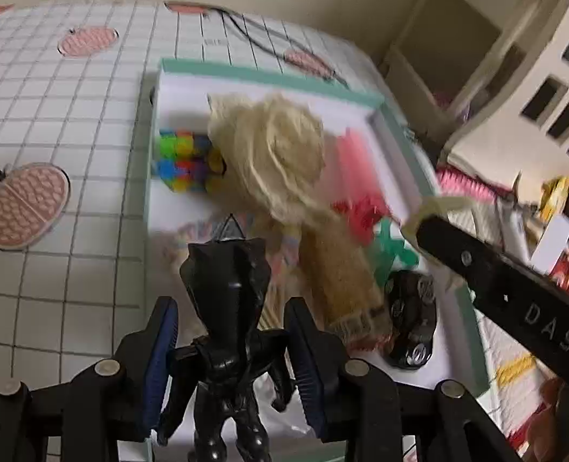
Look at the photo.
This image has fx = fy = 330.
Find out if the black toy car at (413, 321) is farther than 12in from the camera

no

Is the cream yarn ball at (273, 153) or is the spot at (194, 137) the farther one from the camera? Reply in plain English.

the spot at (194, 137)

How far apart are the cream yarn ball at (273, 153) and the black toy car at (413, 321) in real space, point to point? I need it in inches. Reply in plain English.

Looks like 5.5in.

Can you see whether the spot at (487, 170) or the colourful block cube at (181, 167) is farther from the camera? Reply in plain English.

My answer is the spot at (487, 170).

Would the spot at (268, 221) be more than 4.4in from the camera in this shot?

yes

Which has the larger depth value, the spot at (376, 61) or the spot at (446, 145)? Reply in plain English.

The spot at (376, 61).

